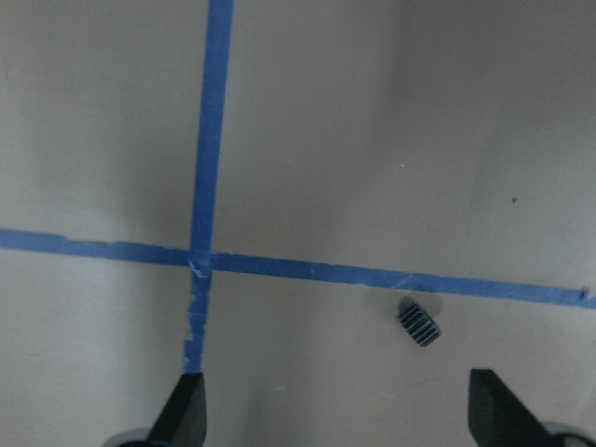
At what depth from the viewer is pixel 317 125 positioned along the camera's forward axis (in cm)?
19.8

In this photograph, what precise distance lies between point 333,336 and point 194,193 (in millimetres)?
107

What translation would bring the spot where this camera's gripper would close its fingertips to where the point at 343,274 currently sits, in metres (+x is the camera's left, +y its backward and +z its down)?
(-0.010, -0.063, -0.032)

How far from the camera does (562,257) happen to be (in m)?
0.231

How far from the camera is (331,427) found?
256mm

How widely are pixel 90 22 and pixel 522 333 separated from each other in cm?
26.6

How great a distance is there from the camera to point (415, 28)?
188 millimetres

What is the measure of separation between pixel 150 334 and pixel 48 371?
5.8cm

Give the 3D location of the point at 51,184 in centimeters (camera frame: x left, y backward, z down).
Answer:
(11.3, -19.6, -1.8)

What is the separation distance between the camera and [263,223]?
0.211 meters

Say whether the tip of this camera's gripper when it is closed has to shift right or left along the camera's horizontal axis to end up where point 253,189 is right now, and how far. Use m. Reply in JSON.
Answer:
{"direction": "left", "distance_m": 0.035}

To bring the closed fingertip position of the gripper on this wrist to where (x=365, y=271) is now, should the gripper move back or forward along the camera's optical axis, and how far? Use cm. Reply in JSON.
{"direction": "forward", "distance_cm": 6.3}

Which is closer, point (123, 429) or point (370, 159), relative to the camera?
point (370, 159)

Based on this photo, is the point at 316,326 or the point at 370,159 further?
the point at 316,326

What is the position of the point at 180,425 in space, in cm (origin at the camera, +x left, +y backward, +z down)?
(3.2, -11.7, 5.4)

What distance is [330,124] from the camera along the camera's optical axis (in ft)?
0.650

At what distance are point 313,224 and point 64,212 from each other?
0.383 feet

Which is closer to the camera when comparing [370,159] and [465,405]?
[370,159]

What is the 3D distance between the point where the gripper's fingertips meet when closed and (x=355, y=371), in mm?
89

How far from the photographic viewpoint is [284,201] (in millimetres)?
208

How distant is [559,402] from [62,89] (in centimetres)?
31.9

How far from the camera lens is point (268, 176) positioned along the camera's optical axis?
203mm

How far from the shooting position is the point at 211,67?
186mm

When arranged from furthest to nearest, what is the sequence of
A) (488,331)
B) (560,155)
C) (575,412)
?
(575,412) → (488,331) → (560,155)

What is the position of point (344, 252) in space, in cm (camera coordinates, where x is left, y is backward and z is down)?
(-2.2, -21.9, 1.4)

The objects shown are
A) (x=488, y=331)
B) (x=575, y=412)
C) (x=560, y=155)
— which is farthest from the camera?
(x=575, y=412)

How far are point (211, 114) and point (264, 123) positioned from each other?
0.024 metres
